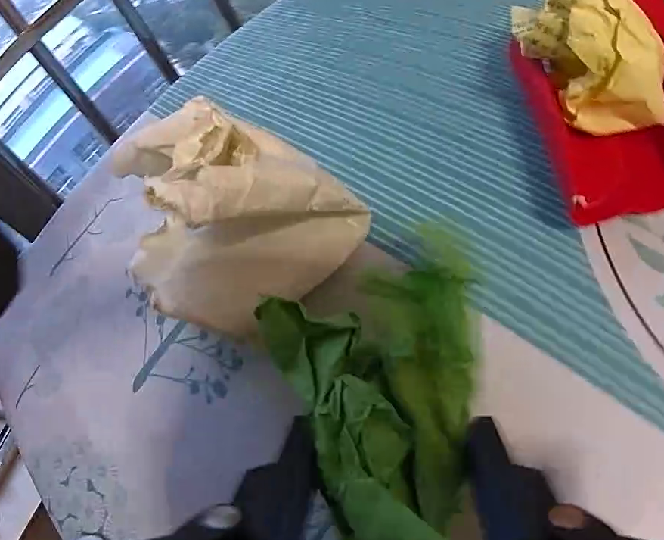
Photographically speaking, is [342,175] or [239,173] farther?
[342,175]

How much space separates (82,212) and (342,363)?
0.222 metres

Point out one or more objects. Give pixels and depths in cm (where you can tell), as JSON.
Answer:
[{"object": "red box", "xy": [646, 173], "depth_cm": 13.8}, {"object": "green crumpled paper", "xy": [384, 393], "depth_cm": 10.7}, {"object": "yellow crumpled paper", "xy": [603, 45], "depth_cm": 11.8}, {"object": "white paper", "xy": [240, 219]}]

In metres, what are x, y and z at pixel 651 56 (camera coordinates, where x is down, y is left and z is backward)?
(-0.076, -0.104, -0.116)

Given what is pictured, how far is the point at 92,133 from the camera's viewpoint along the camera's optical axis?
54.2 cm

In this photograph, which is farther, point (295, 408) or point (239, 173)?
point (295, 408)

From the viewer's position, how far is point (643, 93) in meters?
0.122

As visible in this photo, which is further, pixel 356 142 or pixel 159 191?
pixel 356 142

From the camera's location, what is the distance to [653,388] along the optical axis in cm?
11.2

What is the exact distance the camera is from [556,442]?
116mm

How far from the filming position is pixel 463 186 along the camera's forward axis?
17.0cm

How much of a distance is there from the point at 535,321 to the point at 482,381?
2.6 cm

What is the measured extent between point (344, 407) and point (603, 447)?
3.05 inches

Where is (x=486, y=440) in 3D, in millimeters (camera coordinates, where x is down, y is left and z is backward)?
(39, -35, -96)

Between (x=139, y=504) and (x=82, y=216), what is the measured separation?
0.177 metres

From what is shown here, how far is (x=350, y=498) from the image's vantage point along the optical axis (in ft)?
0.311

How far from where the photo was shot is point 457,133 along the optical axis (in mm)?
185

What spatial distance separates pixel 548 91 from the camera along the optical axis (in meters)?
0.147
